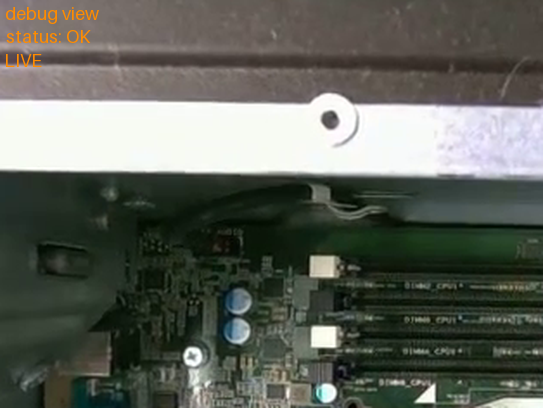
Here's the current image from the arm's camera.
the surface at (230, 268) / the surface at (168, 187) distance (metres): 0.072
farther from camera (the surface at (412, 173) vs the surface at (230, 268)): surface at (230, 268)
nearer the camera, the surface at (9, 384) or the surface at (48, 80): surface at (48, 80)
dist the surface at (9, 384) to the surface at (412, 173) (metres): 0.113
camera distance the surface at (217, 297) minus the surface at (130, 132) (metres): 0.147
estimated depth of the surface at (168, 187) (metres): 0.150
